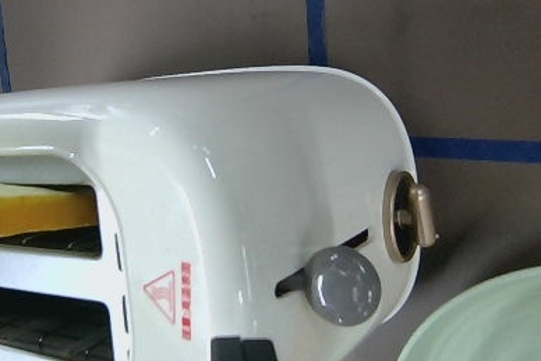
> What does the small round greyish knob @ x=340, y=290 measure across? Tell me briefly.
It's about 2 cm across.
